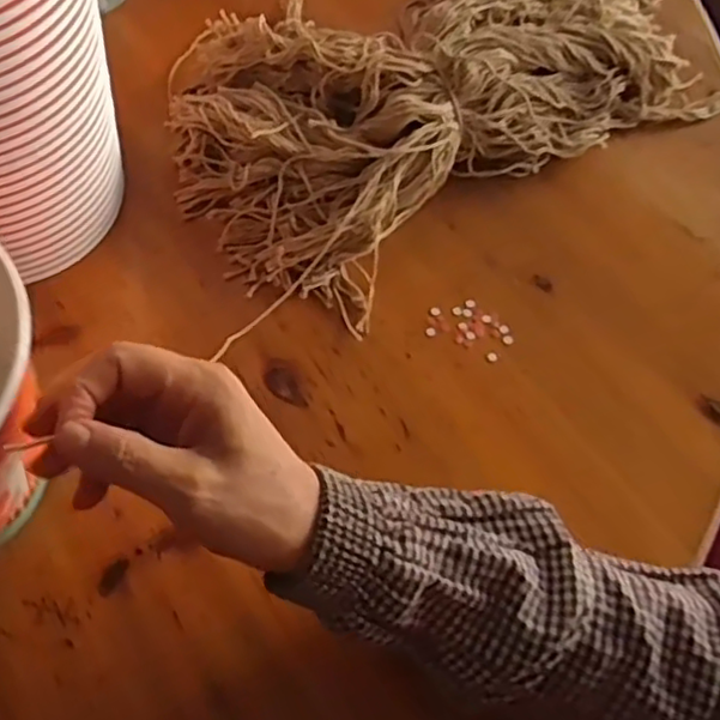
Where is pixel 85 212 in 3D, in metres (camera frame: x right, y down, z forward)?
(-0.176, -0.095, 0.451)

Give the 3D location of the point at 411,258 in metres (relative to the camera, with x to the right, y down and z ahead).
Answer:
(0.028, -0.067, 0.503)

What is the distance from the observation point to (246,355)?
0.455m

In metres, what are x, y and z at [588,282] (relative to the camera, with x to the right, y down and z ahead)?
(0.135, -0.051, 0.519)

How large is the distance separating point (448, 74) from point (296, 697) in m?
0.388

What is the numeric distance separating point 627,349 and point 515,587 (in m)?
0.223

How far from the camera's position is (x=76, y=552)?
382 mm

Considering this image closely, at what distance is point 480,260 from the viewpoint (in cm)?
51.2

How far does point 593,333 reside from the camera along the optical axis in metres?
0.505

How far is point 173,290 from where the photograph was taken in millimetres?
470

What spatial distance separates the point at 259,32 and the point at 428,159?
141mm

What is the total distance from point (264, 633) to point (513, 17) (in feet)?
1.455

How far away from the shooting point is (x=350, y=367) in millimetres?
465

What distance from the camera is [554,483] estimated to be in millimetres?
456

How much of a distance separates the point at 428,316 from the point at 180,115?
0.692 ft

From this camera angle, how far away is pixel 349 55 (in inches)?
19.58

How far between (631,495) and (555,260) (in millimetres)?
152

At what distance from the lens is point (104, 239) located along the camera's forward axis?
0.482m
